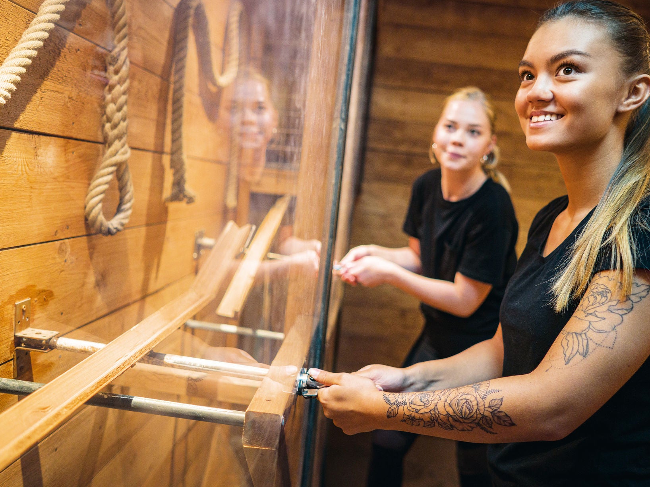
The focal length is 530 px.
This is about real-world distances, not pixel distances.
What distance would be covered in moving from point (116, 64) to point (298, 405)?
2.08ft

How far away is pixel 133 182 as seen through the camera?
3.76ft

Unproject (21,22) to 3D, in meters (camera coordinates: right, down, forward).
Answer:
(-0.39, -0.28, 0.69)

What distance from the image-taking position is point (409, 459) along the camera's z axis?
2.05 metres

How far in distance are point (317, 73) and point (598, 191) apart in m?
0.43

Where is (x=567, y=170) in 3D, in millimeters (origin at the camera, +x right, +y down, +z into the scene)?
(362, -109, 771)

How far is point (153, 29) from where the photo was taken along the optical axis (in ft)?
3.58

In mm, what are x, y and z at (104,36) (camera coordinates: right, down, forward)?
(-354, -334, 872)

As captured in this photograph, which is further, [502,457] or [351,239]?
[351,239]

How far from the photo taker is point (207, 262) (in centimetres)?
101

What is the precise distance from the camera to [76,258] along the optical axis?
0.92m

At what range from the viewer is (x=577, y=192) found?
774 mm

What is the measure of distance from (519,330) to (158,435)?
63 cm

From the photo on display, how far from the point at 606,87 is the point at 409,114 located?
2.06 m

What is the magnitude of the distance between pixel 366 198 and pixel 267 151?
2014 mm

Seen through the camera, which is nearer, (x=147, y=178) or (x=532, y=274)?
(x=532, y=274)

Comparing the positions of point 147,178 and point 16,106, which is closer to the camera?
point 16,106

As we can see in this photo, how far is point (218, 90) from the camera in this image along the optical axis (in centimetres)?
131

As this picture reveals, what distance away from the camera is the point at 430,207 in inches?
59.0

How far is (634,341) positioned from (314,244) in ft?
1.48

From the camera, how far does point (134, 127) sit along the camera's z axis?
1.11 metres

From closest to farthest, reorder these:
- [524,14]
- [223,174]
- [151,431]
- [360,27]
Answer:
[151,431]
[223,174]
[360,27]
[524,14]

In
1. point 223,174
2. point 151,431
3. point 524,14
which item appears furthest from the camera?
point 524,14
